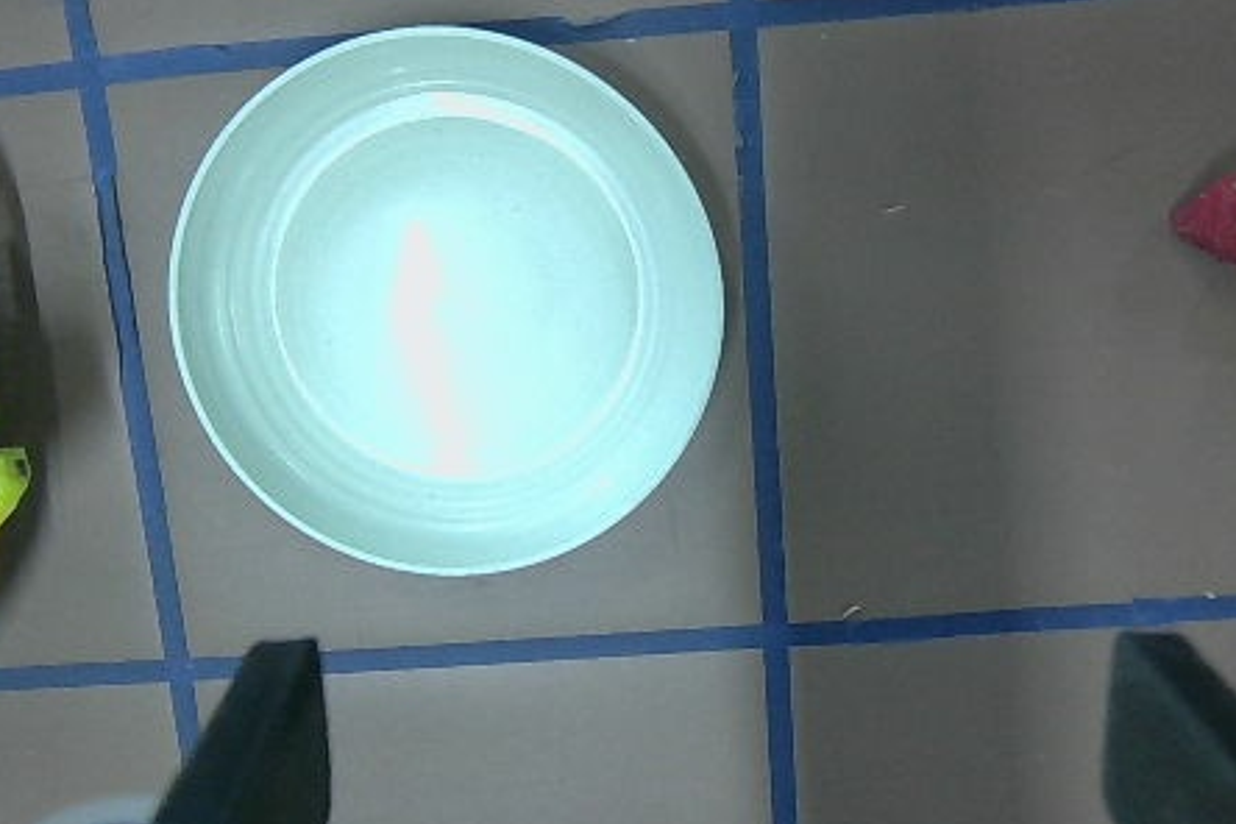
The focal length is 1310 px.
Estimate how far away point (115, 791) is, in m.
0.533
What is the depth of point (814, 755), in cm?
51.7
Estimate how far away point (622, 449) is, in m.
0.479
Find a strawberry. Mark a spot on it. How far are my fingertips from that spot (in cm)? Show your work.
Where the fingertips would meet: pixel (713, 665), depth ≈ 15.9 cm
Strawberry: pixel (1231, 221), depth ≈ 44.5 cm
Ahead = object depth - fingertip depth = 44.5 - 15.9 = 28.6 cm
Right of the fingertips ≈ 19.8 cm
Down from the fingertips ≈ -8.2 cm
Straight-line distance = sqrt(ahead^2 + right^2 + down^2) = sqrt(28.6^2 + 19.8^2 + (-8.2)^2) = 35.7 cm
